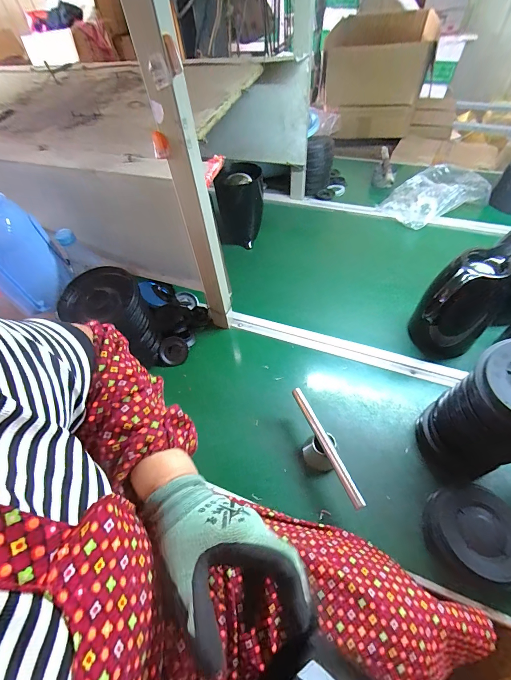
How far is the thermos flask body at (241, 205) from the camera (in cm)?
85.0
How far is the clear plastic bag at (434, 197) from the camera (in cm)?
92.9
